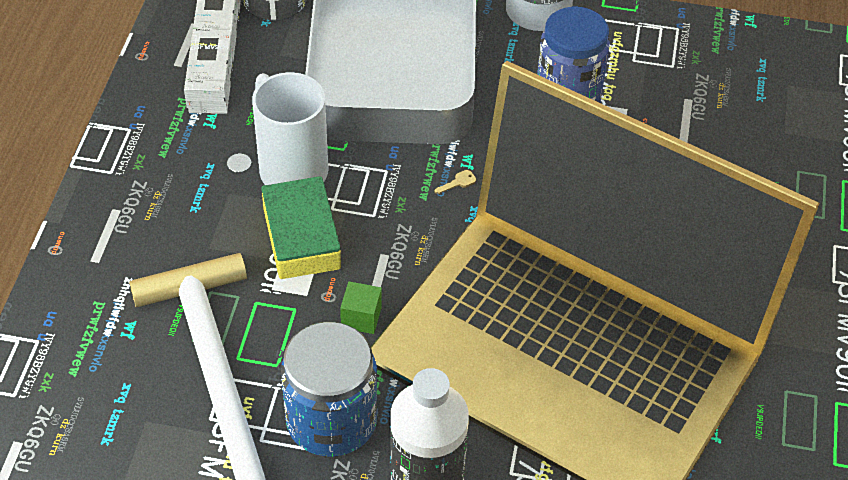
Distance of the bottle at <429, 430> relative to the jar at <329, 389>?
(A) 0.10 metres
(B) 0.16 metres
A
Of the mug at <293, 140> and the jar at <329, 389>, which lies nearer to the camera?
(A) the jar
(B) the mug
A
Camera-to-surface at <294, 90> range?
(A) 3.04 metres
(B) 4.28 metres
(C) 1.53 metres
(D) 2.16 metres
C
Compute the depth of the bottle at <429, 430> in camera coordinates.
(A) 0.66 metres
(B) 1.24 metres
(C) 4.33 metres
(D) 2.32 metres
B
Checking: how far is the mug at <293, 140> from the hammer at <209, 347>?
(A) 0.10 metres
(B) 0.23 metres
B
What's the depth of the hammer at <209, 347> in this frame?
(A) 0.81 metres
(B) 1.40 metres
B
